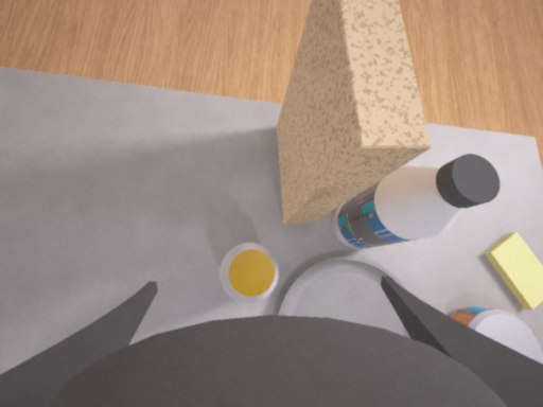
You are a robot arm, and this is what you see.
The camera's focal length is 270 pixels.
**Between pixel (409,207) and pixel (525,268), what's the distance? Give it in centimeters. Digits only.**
24

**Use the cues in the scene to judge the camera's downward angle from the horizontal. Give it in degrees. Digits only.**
74

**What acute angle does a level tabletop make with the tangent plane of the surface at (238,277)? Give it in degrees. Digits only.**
0

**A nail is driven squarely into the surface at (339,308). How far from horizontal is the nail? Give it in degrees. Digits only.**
90

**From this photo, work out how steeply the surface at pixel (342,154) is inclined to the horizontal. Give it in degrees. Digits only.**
90

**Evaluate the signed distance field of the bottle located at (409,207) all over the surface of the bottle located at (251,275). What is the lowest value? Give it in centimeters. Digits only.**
8

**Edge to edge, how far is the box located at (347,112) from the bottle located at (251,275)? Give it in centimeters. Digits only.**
4

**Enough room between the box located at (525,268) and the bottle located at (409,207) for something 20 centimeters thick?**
no

